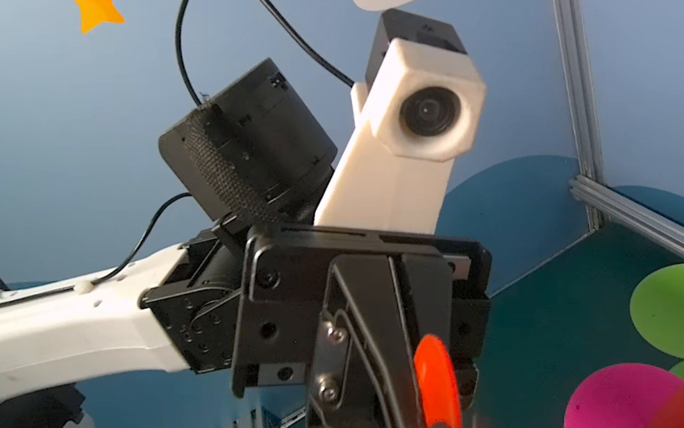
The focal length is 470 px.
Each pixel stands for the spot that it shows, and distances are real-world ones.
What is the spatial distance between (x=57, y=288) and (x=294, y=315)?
9.88 inches

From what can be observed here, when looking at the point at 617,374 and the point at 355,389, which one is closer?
the point at 355,389

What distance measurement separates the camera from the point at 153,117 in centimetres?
70.3

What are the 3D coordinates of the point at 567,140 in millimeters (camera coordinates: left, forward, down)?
(-456, 864, -139)

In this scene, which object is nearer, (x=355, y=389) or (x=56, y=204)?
(x=355, y=389)

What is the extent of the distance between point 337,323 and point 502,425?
0.582 m

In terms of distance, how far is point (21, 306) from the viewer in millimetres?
369

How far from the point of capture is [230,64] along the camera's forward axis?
0.697 metres

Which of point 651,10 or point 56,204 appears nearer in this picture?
point 651,10

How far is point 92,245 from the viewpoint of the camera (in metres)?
0.749

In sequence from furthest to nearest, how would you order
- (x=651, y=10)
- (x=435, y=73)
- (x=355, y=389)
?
(x=651, y=10) > (x=355, y=389) > (x=435, y=73)

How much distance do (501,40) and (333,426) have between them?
2.431ft

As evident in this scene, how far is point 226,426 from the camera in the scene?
897 millimetres

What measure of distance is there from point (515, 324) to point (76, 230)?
0.673m

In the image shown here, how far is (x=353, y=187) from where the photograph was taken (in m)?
0.184

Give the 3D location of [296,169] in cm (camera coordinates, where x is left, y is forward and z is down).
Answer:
(1.9, 23.5, -2.1)

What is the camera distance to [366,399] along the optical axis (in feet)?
0.557

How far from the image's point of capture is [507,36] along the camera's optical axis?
2.500ft

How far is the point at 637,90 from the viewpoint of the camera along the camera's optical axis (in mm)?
671

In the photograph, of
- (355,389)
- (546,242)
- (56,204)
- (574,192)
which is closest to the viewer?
(355,389)

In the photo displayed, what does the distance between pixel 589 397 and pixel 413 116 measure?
201mm

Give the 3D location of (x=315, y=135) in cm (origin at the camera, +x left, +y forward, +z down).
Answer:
(1.1, 24.1, -3.7)

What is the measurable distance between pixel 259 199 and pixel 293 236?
41 millimetres
